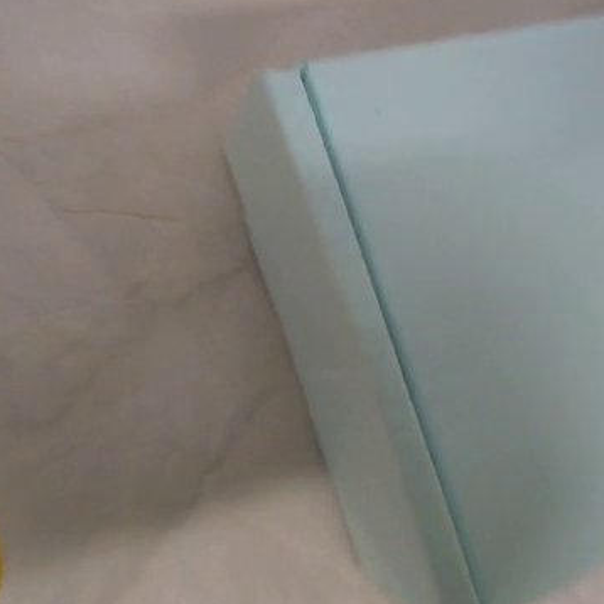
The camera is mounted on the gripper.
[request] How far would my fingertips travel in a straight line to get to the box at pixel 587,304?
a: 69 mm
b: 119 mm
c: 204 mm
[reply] a
